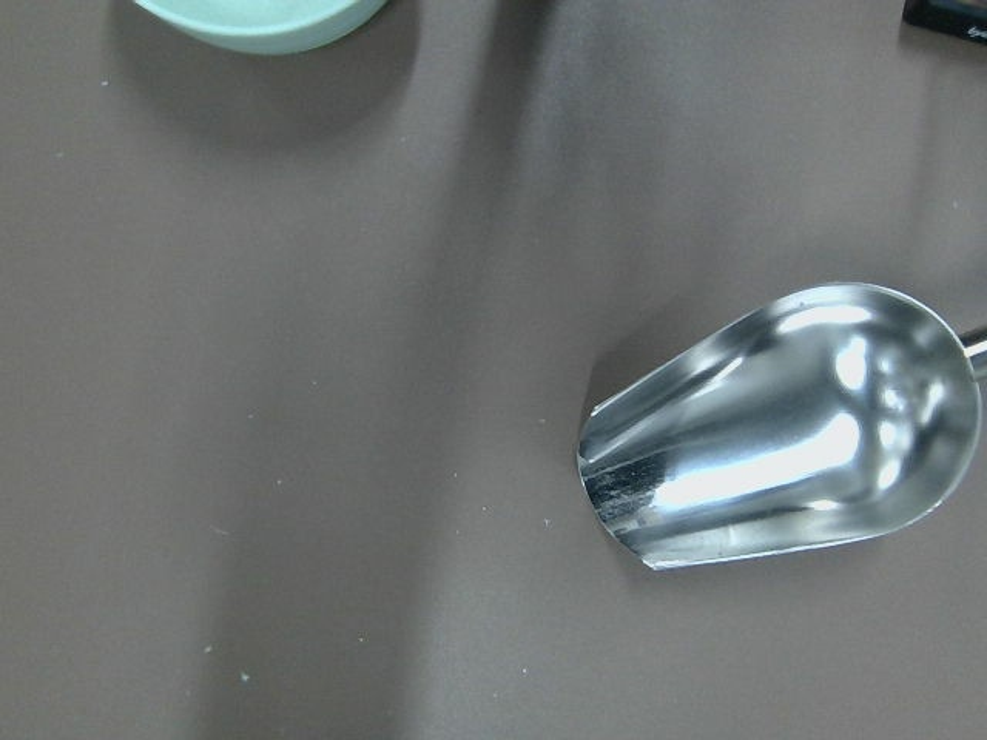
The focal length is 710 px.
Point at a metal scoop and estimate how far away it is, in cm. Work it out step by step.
Position in the image: (818, 424)
Opposite edges: (766, 306), (807, 548)
Size in the image = sqrt((807 - 766)^2 + (548 - 306)^2) = 245 px
Actual size: about 9.7 cm
Depth = focal length * actual size / size in the image = 710 * 9.7 / 245 = 28.1 cm
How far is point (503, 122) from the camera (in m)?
0.310
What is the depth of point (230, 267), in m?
0.307
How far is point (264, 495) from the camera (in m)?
0.304
